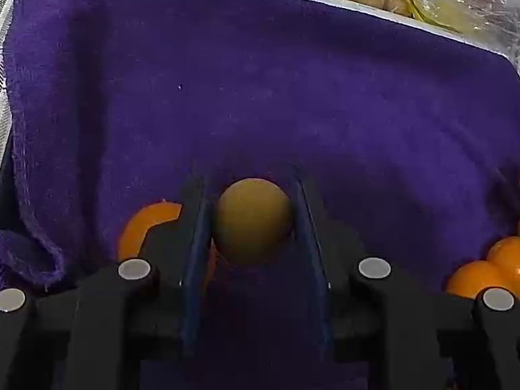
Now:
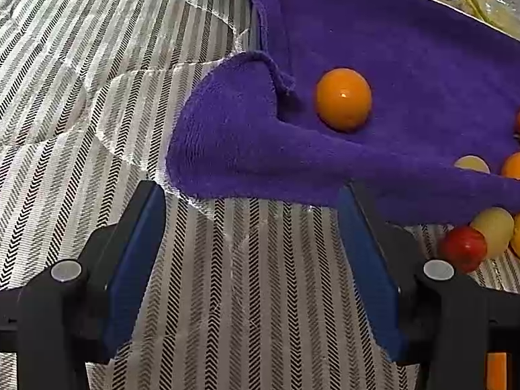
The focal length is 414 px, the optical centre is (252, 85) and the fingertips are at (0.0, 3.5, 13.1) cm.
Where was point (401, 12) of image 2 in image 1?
[297, 32]
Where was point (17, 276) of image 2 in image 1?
out of view
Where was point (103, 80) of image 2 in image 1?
out of view
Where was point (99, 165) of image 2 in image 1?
out of view
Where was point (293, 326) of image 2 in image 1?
out of view
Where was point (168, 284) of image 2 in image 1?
out of view
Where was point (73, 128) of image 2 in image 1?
out of view
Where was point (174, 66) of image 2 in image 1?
out of view
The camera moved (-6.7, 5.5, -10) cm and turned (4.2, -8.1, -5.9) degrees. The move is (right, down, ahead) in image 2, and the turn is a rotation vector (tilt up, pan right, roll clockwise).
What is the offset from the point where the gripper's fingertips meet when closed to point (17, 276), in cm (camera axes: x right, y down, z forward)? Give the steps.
Same point in image 1: out of view, so can't triangulate
Estimated depth ~ 12.2 cm
Right of the camera ~ -8.6 cm
Down from the camera ~ 7.0 cm
From the fingertips = (right, down, depth) - fingertips = (-8.6, 7.0, 12.2) - (0.0, 3.5, 13.1) = (-8.6, 3.5, -0.9) cm
Between the fingers? no
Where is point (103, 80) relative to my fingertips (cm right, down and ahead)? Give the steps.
Same point in image 1: out of view, so can't triangulate
Estimated depth ~ 21.1 cm
Right of the camera ~ -8.0 cm
Down from the camera ~ -0.3 cm
From the fingertips = (right, down, depth) - fingertips = (-8.0, -0.3, 21.1) - (0.0, 3.5, 13.1) = (-8.0, -3.8, 8.0) cm
Between the fingers? no
